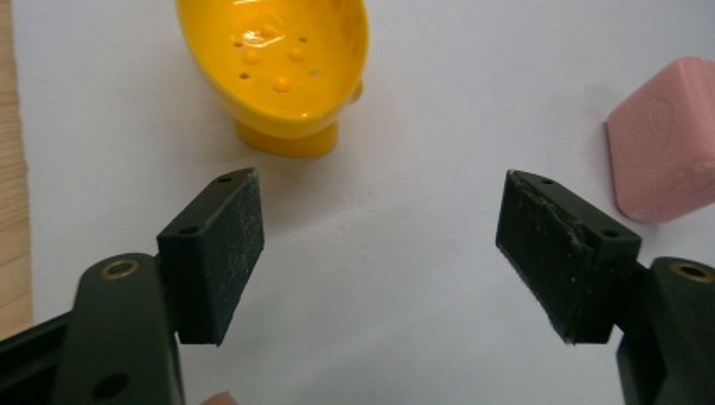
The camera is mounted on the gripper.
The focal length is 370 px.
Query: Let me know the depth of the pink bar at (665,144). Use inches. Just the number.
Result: 6.9
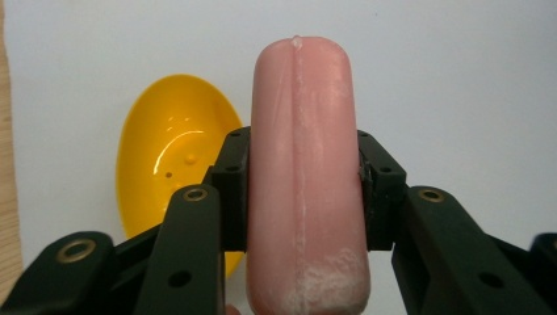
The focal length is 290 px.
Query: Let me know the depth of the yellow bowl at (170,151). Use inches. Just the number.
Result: 7.4
